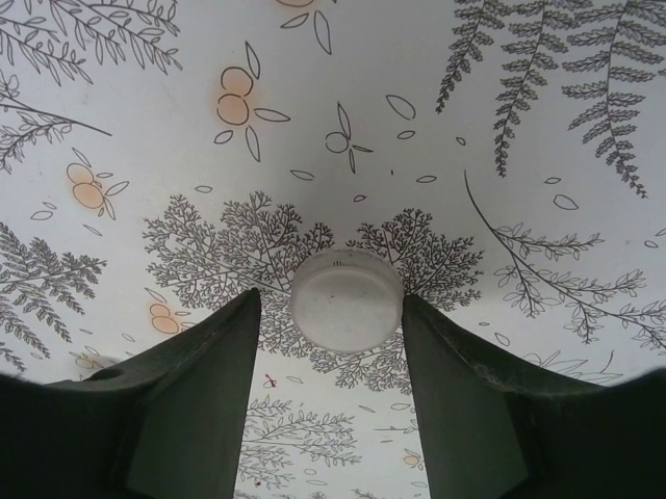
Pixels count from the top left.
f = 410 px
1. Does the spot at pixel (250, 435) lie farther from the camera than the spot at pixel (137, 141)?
Yes
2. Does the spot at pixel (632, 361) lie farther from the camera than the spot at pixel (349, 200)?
Yes
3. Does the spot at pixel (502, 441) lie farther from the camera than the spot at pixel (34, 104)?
No
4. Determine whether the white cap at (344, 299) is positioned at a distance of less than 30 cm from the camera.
Yes
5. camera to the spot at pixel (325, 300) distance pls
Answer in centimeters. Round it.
Estimated at 14 cm.
